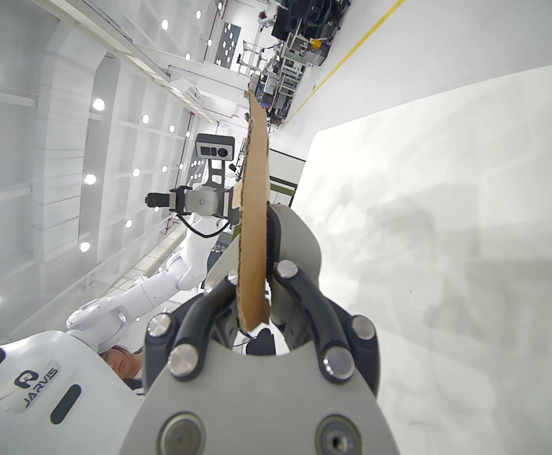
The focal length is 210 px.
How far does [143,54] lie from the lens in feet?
12.235

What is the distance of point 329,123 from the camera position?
2.315 metres

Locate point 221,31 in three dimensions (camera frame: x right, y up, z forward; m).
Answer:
(-1.378, 4.848, 5.291)

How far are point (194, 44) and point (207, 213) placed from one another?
666.6 centimetres

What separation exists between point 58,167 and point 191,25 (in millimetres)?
4419

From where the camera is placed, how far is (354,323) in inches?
2.65

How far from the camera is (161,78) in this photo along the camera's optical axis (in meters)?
4.424

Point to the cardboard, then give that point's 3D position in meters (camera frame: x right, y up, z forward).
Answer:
[255, 194], at (-0.007, 0.008, 0.088)

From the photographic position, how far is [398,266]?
8.61 inches

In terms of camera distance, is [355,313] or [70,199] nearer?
[355,313]

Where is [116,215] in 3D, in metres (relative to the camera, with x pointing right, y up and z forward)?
(-3.895, -0.101, 4.920)

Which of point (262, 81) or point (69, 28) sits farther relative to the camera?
point (262, 81)

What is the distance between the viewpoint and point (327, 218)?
0.432 metres

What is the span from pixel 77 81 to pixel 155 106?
1.851m

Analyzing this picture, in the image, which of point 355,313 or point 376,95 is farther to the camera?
point 376,95

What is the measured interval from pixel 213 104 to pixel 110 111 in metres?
2.614

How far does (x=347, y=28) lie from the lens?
2.543 m

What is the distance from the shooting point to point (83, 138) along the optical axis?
12.592 feet
